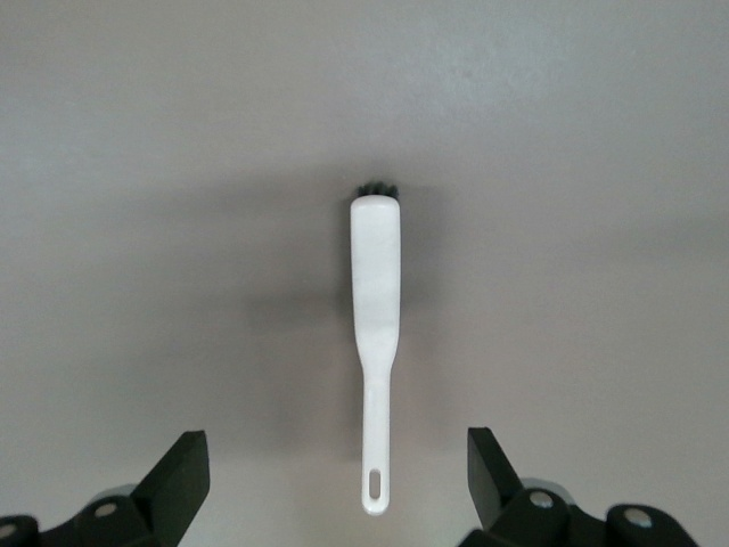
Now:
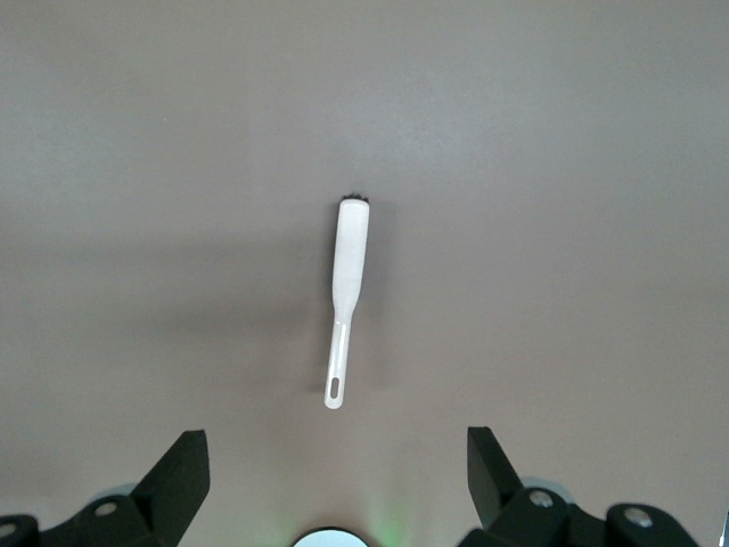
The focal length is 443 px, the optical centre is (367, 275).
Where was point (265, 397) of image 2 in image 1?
[285, 475]
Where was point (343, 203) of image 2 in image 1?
[357, 204]
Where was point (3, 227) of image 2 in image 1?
out of view
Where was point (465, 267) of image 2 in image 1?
[563, 279]
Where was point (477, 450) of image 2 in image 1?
on the gripper
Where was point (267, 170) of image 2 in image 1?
[231, 163]
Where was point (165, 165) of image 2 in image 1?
[82, 176]
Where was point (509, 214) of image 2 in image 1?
[638, 187]
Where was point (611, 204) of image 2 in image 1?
out of view
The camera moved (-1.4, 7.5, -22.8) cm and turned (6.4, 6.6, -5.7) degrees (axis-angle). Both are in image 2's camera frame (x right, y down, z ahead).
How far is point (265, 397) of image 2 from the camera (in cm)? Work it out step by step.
Match in image 1: (285, 475)
Lens distortion: small
Corrected for the turn = (285, 475) rotated by (-6.4, -6.6, 5.7) degrees = (200, 533)
Disparity in y = 533 - 397 = 136 px
Pixels from centre = 533 - 275 = 258 px
Depth = (focal length * move down - pixels from centre * move ahead) / disparity = (443 * 7.5 - 258 * (-22.8)) / 136 = (3322.5 - (-5882.4)) / 136 = 9204.9 / 136 = 67.7 cm
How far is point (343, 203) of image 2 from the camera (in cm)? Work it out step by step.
Match in image 1: (357, 204)
Lens distortion: small
Corrected for the turn = (357, 204) rotated by (-6.4, -6.6, 5.7) degrees = (311, 250)
Disparity in y = 250 - 203 = 47 px
Pixels from centre = 250 - 275 = -25 px
Depth = (focal length * move down - pixels from centre * move ahead) / disparity = (443 * 7.5 - (-25) * (-22.8)) / 47 = (3322.5 - 570) / 47 = 2752.5 / 47 = 58.6 cm
